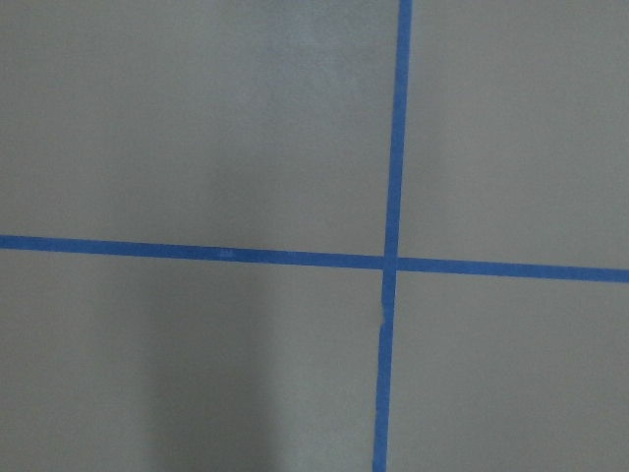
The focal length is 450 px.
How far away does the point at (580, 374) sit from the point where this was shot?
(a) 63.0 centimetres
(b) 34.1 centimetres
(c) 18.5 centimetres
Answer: b
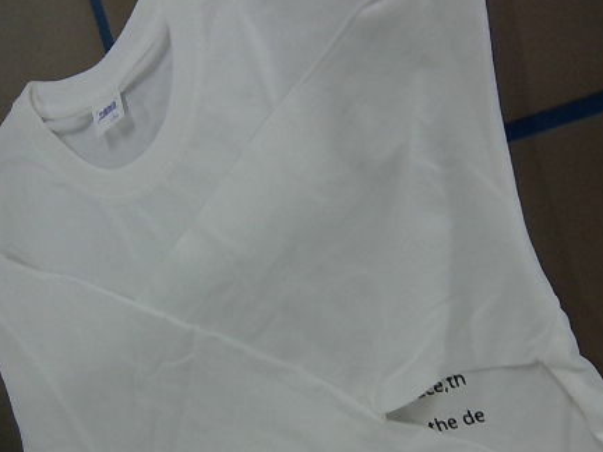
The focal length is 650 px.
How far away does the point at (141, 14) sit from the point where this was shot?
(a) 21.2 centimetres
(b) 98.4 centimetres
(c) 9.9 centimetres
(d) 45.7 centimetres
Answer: d
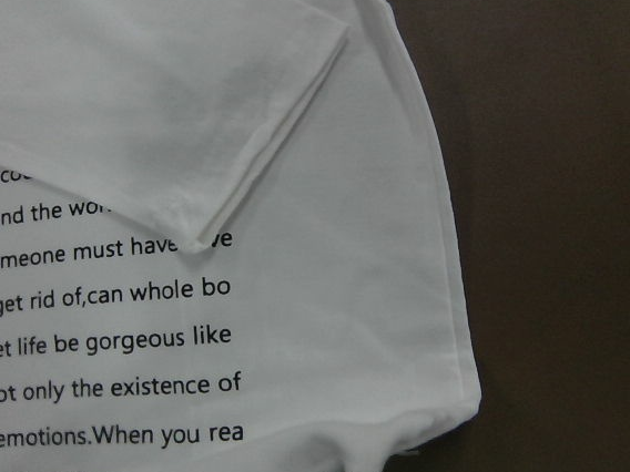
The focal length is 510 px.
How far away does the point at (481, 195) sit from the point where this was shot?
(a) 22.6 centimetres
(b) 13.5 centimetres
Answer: a
